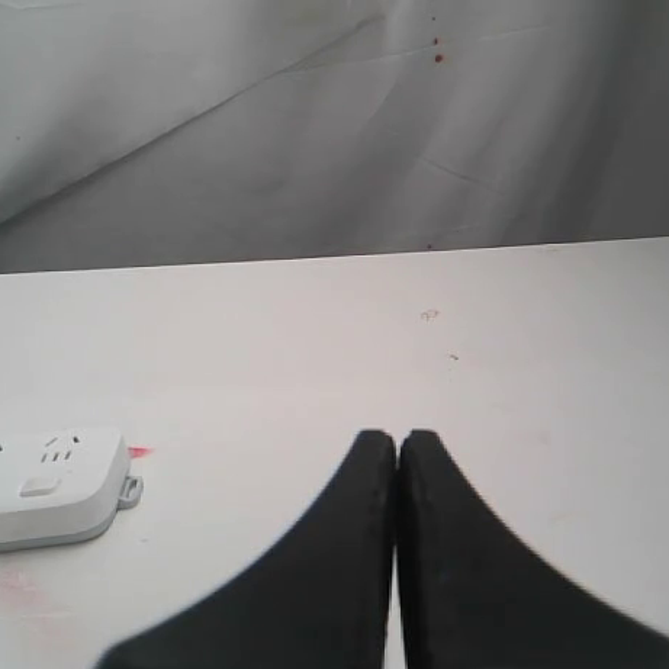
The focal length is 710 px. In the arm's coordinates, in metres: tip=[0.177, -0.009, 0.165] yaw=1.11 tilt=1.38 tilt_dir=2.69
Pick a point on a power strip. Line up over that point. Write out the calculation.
Power strip: at (19, 492)
Where the gripper would land: below the image
Error right in the image ≈ -0.197 m
Error up in the image ≈ 0.186 m
Image right, in the arm's axes = (cos(yaw), sin(yaw)) = (cos(1.11), sin(1.11)) = (0.445, 0.896)
Image up, in the arm's axes = (-sin(yaw), cos(yaw)) = (-0.896, 0.445)
Move = error right × image right + error up × image up = -0.197 × (0.445, 0.896) + 0.186 × (-0.896, 0.445) = (-0.254, -0.094) m
Target = tip + move = (0.177, -0.009) + (-0.254, -0.094) = (-0.077, -0.103) m
Length of the move = √((-0.254)² + (-0.094)²) = 0.271 m
Lined up before moving (within 0.02 m)? 0.271 ≥ 0.02, so no
